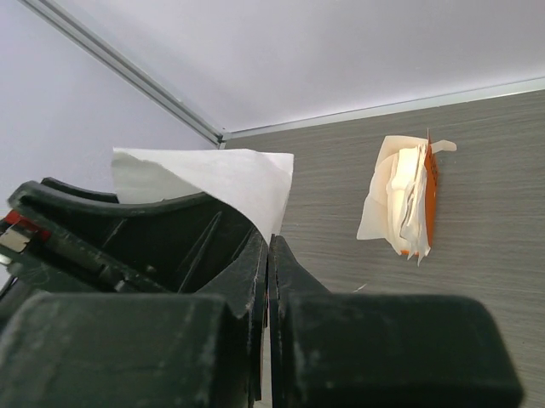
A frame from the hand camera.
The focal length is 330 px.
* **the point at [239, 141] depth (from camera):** 0.852m
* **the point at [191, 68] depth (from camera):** 0.691m
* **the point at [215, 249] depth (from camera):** 0.173m
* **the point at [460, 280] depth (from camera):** 0.451m
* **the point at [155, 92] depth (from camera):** 0.775m
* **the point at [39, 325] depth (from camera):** 0.033m
